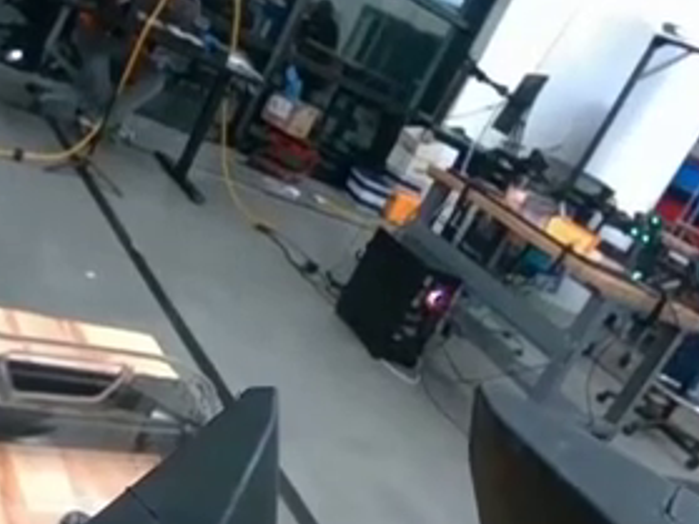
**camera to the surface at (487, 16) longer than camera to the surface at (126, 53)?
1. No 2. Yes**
2. Yes

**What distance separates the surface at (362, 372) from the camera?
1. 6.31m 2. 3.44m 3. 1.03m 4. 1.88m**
2. 3.44m

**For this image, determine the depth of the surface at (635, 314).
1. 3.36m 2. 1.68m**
1. 3.36m

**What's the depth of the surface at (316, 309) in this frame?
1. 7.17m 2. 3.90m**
2. 3.90m

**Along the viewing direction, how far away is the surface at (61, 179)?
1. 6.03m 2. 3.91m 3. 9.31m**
2. 3.91m

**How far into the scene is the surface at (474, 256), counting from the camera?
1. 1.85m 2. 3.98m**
2. 3.98m

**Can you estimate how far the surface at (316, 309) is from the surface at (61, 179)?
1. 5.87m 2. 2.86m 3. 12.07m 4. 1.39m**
4. 1.39m

